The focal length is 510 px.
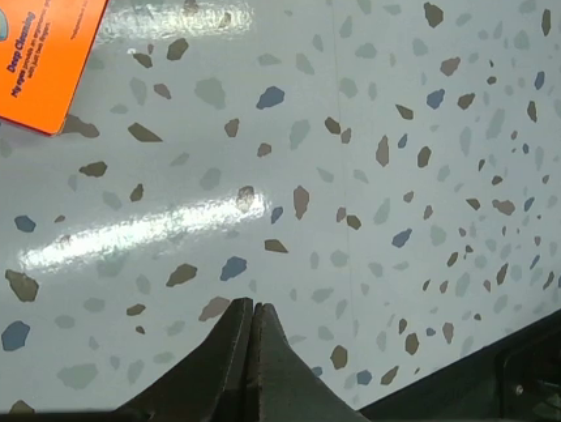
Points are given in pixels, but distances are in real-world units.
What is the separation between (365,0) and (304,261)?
170 mm

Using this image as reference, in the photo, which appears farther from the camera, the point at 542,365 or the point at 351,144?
the point at 542,365

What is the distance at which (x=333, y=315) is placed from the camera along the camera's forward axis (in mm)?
350

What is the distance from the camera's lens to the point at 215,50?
0.28 meters

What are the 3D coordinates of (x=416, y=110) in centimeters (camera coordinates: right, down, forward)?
(9.6, -7.0, 35.9)

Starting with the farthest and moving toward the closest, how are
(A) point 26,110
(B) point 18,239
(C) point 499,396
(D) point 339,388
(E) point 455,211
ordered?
(C) point 499,396 → (E) point 455,211 → (D) point 339,388 → (B) point 18,239 → (A) point 26,110

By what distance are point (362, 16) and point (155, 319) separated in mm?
223

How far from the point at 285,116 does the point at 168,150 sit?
0.07 meters

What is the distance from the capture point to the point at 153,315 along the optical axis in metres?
0.28

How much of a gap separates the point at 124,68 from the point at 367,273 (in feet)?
0.69

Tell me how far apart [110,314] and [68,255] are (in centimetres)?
4.0

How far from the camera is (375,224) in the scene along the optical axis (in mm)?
356

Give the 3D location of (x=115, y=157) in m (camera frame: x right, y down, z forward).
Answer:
(-0.084, -0.027, 0.260)

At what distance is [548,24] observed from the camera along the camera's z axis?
41.6 centimetres

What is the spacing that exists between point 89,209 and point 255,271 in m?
0.10

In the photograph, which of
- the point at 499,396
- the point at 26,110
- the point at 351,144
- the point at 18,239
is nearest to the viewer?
the point at 26,110

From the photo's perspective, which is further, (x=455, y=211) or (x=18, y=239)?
(x=455, y=211)

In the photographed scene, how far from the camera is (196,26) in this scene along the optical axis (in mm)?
270

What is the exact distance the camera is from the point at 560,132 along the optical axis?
44.9 cm

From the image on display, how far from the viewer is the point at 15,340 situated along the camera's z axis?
249 mm

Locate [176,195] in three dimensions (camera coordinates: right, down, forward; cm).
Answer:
(-5.7, -0.8, 28.0)

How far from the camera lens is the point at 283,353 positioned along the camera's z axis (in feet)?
0.33

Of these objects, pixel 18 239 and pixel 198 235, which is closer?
pixel 18 239
